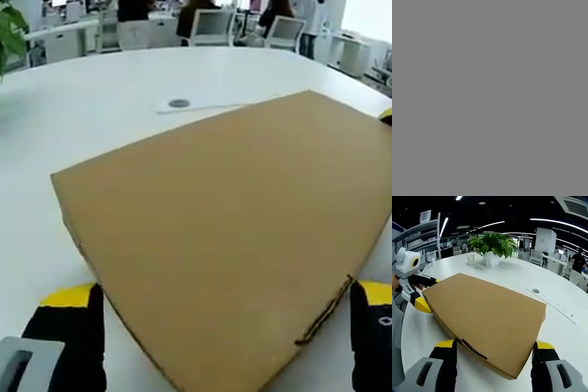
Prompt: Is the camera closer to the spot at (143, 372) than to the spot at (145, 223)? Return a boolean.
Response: false

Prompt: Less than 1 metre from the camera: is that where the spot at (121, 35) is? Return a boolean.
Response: false

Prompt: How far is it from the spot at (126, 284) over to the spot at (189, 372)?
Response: 0.040 metres

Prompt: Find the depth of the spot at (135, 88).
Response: 0.509 metres

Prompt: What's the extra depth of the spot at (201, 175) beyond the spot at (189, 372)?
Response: 0.072 metres

